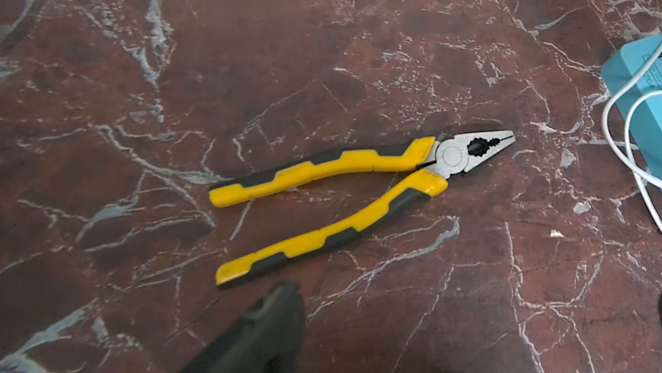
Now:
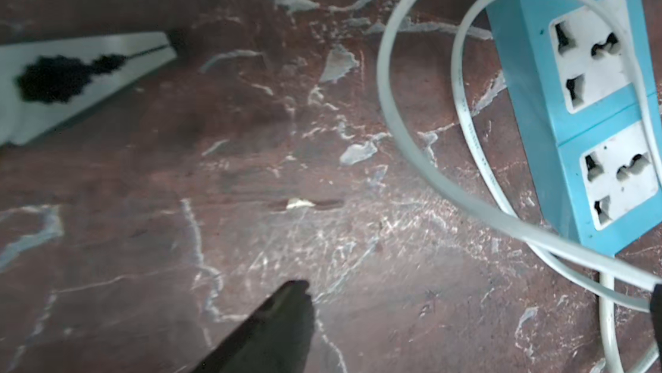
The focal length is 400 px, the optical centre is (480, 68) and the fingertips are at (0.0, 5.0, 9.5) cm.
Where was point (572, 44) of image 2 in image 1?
out of view
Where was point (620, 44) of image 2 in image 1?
out of view
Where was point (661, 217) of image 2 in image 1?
out of view
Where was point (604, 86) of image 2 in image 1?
out of view
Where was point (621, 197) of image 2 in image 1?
out of view
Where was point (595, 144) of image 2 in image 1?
out of view
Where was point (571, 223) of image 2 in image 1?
out of view
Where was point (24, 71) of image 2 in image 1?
[470, 143]
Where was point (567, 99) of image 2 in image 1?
out of view
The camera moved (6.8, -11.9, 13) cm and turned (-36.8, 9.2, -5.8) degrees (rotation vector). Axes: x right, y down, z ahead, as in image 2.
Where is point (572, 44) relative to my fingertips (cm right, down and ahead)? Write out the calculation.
Same point in image 1: out of view, so can't triangulate
Estimated depth: about 14.4 cm
Right of the camera = (x - centre x) * depth / focal length = (572 - 480) * 14.4 / 400 = 3.3 cm
Down from the camera = (y - centre y) * depth / focal length = (44 - 68) * 14.4 / 400 = -0.9 cm
Offset = (right, down, depth) - fingertips = (3.3, -0.9, 14.4) - (0.0, 5.0, 9.5) = (3.3, -5.9, 4.9) cm
Between the fingers? no
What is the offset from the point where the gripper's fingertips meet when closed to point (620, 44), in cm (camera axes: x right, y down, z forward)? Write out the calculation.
Same point in image 1: out of view, so can't triangulate
Estimated depth: about 15.2 cm
Right of the camera = (x - centre x) * depth / focal length = (620 - 480) * 15.2 / 400 = 5.3 cm
Down from the camera = (y - centre y) * depth / focal length = (44 - 68) * 15.2 / 400 = -0.9 cm
Offset = (right, down, depth) - fingertips = (5.3, -0.9, 15.2) - (0.0, 5.0, 9.5) = (5.3, -5.9, 5.7) cm
Between the fingers? no
